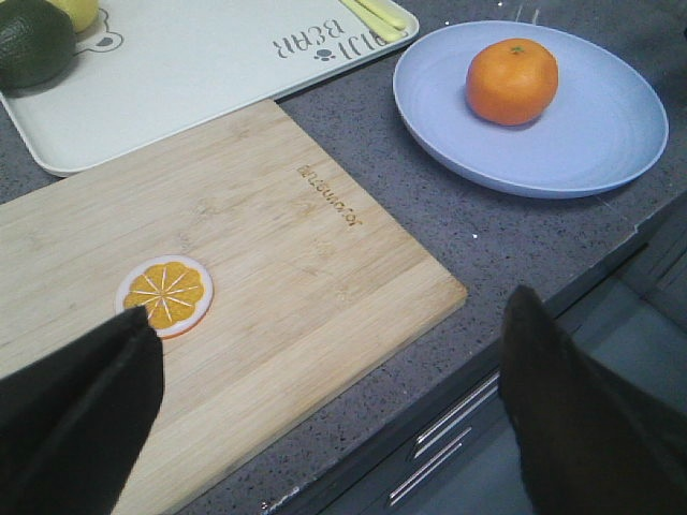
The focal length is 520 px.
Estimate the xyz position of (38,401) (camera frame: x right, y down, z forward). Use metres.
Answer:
(-0.040, 0.022, 0.069)

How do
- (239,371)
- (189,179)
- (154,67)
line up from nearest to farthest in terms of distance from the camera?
(239,371) → (189,179) → (154,67)

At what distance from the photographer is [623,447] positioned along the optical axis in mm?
70

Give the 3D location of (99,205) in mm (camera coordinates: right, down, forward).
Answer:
(-169, -19, 365)

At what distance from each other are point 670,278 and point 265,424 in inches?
48.40

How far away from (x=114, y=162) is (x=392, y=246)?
0.704ft

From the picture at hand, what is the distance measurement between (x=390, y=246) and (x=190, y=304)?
13.3 centimetres

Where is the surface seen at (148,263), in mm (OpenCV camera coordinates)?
(-123, 19, 333)

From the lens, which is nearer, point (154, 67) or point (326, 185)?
point (326, 185)

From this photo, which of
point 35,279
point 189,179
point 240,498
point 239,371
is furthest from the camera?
point 189,179

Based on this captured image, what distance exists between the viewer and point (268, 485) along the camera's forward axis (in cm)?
27.3

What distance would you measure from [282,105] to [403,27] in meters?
0.17

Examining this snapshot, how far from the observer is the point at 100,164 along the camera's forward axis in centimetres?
38.9

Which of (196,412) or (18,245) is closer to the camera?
(196,412)

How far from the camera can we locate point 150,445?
269 millimetres

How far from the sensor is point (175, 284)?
32.4 centimetres

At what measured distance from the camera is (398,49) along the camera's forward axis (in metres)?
0.53

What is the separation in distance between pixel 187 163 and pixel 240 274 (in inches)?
4.36

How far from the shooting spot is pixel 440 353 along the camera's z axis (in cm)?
32.4

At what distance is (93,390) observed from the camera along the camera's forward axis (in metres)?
0.08

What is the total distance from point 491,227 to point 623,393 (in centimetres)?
32.3

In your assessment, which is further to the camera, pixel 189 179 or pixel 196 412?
pixel 189 179

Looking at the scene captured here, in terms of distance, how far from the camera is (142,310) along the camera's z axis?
9.8 centimetres
